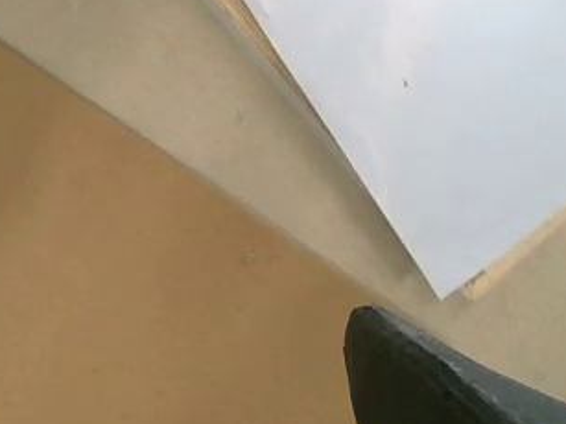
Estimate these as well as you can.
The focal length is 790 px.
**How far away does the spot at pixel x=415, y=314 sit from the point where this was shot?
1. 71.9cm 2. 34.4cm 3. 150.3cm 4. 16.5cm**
2

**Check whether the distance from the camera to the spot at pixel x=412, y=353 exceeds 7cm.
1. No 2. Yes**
2

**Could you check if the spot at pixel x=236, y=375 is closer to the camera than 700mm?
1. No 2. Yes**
2

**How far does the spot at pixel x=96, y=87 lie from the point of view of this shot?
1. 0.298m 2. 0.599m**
1

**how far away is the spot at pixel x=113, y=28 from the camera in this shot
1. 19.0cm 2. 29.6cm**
2

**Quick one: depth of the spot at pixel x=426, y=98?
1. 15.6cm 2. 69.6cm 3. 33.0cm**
3

